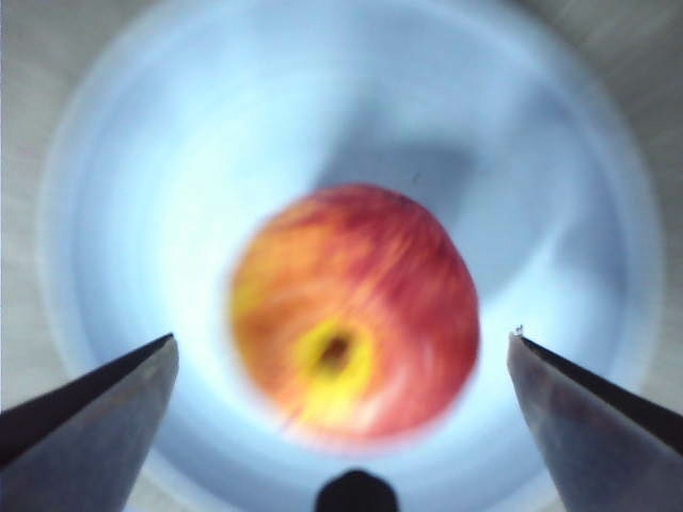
* **depth reading for the apple located at column 358, row 341:** 5 inches
* **est. distance the plate located at column 140, row 213 to the apple located at column 358, row 341:** 5 inches
* **sensor-to-plate located at column 140, row 213 distance:** 7 inches
* **point column 590, row 379 range from camera:** 4 inches
* **depth of point column 294, row 405:** 5 inches
* **measured depth of point column 306, row 209:** 5 inches
* **point column 16, row 95 camera depth:** 7 inches
* **point column 456, row 28 depth value:** 6 inches
